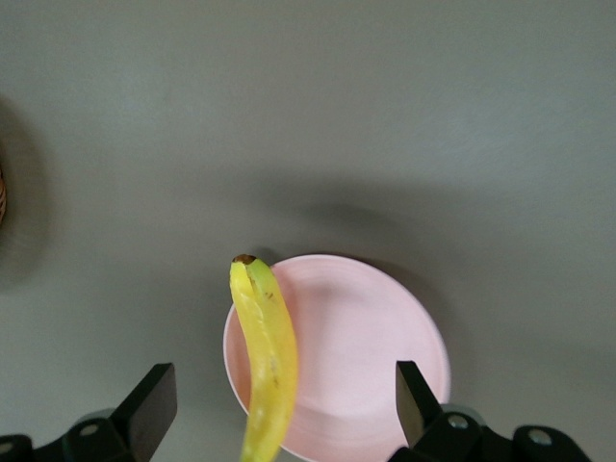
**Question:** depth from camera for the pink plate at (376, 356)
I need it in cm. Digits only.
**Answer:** 32.2

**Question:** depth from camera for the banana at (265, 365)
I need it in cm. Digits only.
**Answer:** 30.1

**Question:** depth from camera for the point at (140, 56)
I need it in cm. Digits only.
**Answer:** 35.0

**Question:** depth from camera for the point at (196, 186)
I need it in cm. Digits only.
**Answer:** 35.4

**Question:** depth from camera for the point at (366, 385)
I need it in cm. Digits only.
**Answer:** 32.9

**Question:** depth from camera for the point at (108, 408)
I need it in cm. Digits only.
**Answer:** 44.1

